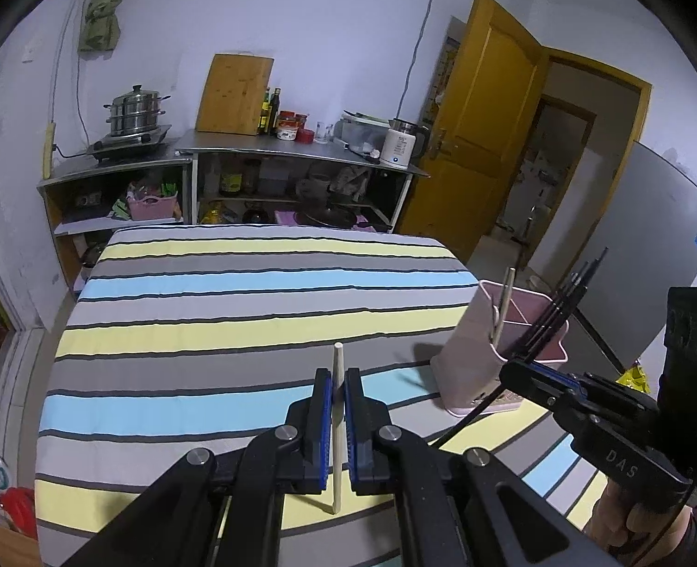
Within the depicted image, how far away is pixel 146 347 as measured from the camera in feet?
0.870

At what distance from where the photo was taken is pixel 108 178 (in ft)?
2.817

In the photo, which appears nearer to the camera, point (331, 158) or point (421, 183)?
point (331, 158)

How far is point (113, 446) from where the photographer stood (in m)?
0.166

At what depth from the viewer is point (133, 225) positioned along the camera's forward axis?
916mm

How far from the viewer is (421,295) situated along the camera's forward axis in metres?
0.496

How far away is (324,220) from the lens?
1362mm

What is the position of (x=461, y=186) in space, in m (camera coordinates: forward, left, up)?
(1.640, -0.716, 0.620)

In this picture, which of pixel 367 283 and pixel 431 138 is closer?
pixel 367 283

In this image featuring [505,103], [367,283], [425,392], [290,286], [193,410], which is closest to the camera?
[193,410]

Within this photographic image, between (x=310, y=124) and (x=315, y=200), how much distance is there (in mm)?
454

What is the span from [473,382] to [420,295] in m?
0.229

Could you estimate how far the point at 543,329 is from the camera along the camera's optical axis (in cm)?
27.3

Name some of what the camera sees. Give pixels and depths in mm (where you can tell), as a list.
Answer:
- striped tablecloth (203, 311): 336 mm
- pale wooden chopstick (337, 423)

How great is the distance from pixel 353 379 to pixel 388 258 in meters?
0.481

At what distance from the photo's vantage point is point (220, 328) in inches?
12.80

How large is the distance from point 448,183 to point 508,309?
1451 millimetres

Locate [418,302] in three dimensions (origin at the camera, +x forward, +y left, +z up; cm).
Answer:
(47.8, -12.0, -3.1)
